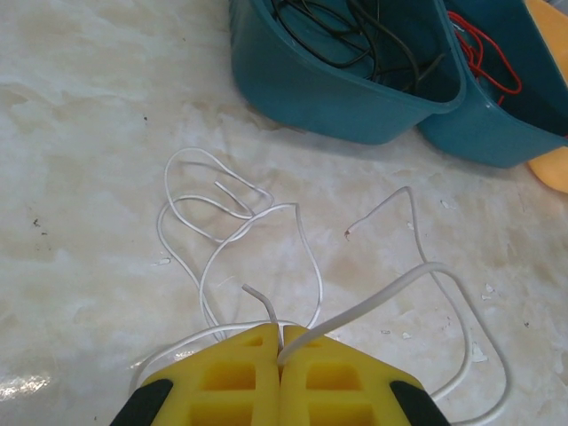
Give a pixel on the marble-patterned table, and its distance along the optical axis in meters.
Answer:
[80, 133], 0.178 meters

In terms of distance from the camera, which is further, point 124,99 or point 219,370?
point 124,99

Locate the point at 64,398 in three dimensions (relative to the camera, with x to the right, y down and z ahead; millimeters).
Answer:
(-83, 71, 134)

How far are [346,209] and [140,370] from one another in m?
0.155

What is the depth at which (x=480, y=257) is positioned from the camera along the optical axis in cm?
28.1

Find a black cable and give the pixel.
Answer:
(355,35)

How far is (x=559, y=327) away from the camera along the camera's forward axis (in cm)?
29.0

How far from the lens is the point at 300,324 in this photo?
0.190m

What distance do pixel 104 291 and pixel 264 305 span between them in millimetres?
78

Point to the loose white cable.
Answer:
(377, 297)

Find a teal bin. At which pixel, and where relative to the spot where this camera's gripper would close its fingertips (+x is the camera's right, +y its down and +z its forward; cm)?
[337,98], offset (3.3, -10.2, 10.7)

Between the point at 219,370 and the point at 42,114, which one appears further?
the point at 42,114

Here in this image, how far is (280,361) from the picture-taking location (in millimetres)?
71

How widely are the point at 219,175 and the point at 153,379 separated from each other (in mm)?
151

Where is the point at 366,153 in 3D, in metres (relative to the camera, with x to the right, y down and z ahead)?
(0.068, -0.048, 0.269)

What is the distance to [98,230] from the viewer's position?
0.164 metres

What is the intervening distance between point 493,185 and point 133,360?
1.103 feet

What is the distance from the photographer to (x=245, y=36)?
0.197 metres

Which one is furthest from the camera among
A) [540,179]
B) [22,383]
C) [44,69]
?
[540,179]

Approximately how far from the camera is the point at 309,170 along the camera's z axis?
236 mm

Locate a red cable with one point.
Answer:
[484,53]

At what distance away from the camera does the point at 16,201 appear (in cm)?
15.3
